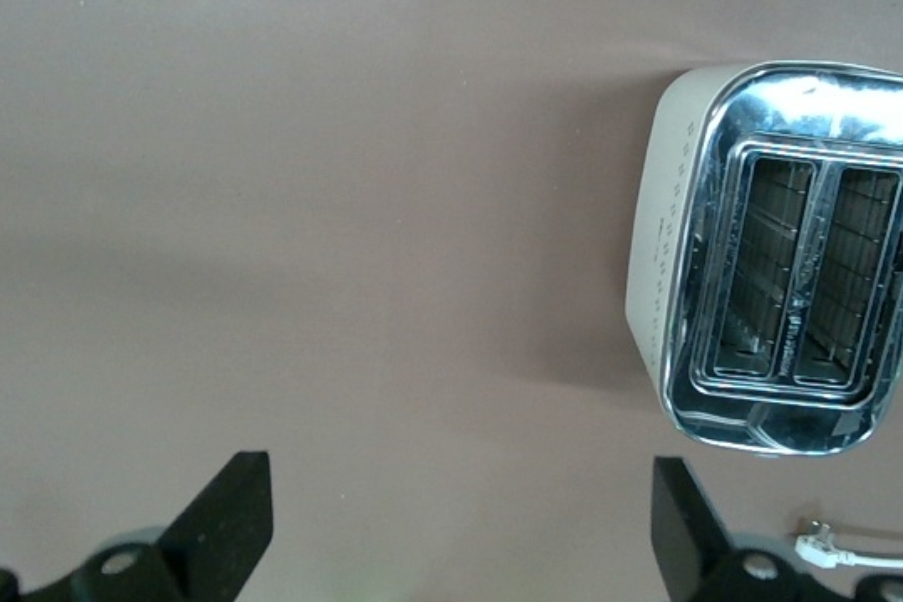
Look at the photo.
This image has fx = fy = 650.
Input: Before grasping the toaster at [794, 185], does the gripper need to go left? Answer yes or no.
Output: No
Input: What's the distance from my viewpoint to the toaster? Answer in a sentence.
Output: Looking through the camera, the toaster is about 411mm away.
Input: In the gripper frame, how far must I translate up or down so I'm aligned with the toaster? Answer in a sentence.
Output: According to the wrist camera, the toaster sits relative to the claw's center line at 62mm up.
